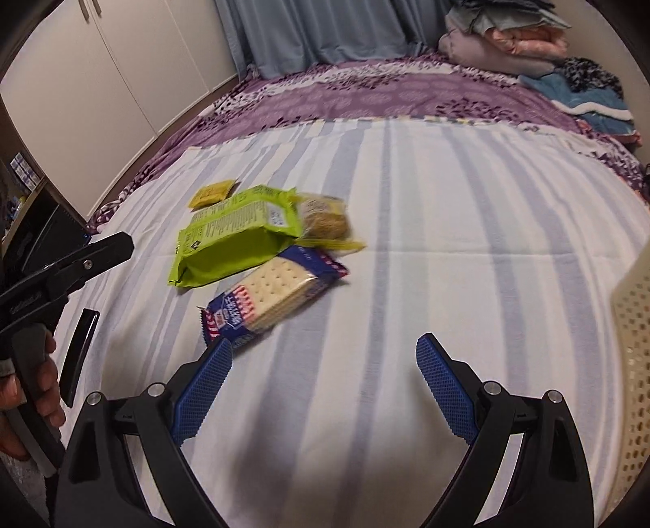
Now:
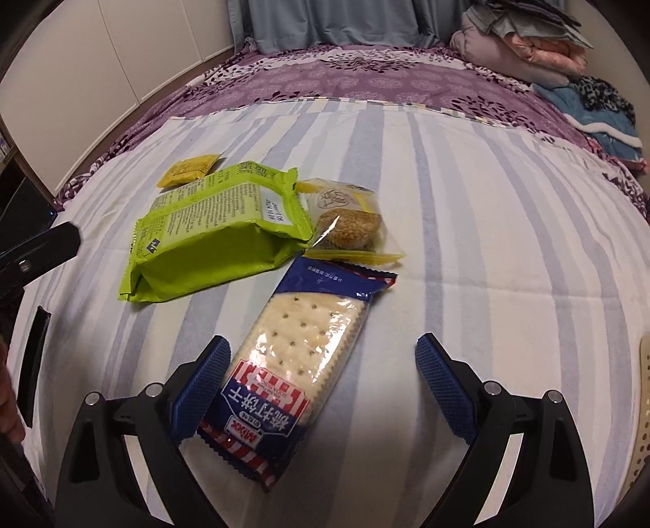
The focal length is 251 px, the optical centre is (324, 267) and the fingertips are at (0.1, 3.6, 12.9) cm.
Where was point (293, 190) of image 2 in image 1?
[290, 203]
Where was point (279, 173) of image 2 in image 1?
[282, 192]
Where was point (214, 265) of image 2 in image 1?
[238, 257]
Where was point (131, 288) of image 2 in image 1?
[178, 277]
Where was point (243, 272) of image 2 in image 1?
[258, 261]
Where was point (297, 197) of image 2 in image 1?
[293, 208]
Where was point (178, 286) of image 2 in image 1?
[214, 273]
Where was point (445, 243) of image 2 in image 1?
[393, 225]
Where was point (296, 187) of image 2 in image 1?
[290, 200]
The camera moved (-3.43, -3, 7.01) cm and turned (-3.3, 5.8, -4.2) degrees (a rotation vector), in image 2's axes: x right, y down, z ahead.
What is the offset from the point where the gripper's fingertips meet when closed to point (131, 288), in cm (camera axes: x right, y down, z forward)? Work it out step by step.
Match in image 1: (178, 277)
Lens distortion: too large to triangulate
Estimated depth ≈ 13.7 cm
Right of the camera ≈ -13.5 cm
Down from the camera ≈ 1.5 cm
Offset = (right, down, depth) - fingertips = (-13.5, 1.5, 13.7) - (0.1, 3.6, 12.9) = (-13.6, -2.1, 0.8) cm
Between the fingers? no
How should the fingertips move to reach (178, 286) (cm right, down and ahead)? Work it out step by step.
Match in image 1: (214, 273)
Lens distortion: too large to triangulate
Estimated depth ≈ 14.3 cm
Right of the camera ≈ -9.4 cm
Down from the camera ≈ 1.2 cm
Offset = (right, down, depth) - fingertips = (-9.4, 1.2, 14.3) - (0.1, 3.6, 12.9) = (-9.5, -2.4, 1.4) cm
Between the fingers? no
